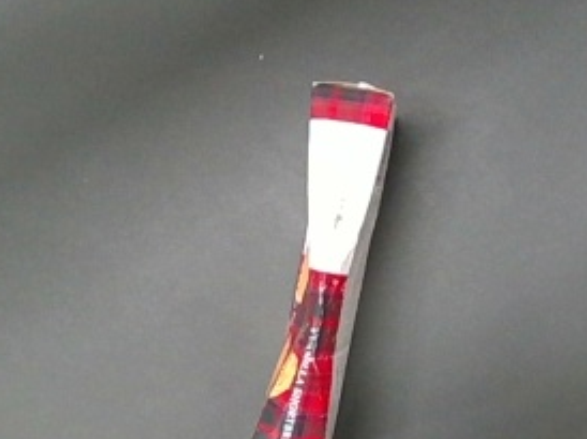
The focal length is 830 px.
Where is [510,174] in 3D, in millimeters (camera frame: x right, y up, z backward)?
(131, 27, -497)

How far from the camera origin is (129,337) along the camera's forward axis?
53.8 cm

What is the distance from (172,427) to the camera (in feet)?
1.745

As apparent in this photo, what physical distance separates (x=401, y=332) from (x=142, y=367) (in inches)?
6.61

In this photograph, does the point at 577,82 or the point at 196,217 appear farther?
the point at 196,217

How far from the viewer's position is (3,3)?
554 millimetres

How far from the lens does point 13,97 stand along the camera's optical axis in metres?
0.553

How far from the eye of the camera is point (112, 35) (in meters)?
0.542

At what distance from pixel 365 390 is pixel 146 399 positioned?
14.1 cm

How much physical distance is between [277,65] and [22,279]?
21.5 cm

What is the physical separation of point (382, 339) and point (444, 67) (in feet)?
0.556

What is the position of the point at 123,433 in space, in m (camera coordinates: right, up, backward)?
(-0.110, -0.139, -0.538)

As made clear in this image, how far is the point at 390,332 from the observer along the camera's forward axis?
20.01 inches

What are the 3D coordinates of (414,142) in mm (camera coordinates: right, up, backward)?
(74, 46, -507)

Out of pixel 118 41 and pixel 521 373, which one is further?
pixel 118 41

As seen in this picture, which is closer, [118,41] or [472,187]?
[472,187]

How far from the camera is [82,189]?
544 millimetres

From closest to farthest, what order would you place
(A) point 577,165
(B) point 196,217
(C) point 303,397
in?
(C) point 303,397, (A) point 577,165, (B) point 196,217

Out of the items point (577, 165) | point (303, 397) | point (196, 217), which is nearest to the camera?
point (303, 397)

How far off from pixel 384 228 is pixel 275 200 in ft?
0.230

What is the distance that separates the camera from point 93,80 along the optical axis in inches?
21.40

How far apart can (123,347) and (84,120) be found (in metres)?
0.146

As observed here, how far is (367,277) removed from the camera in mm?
511
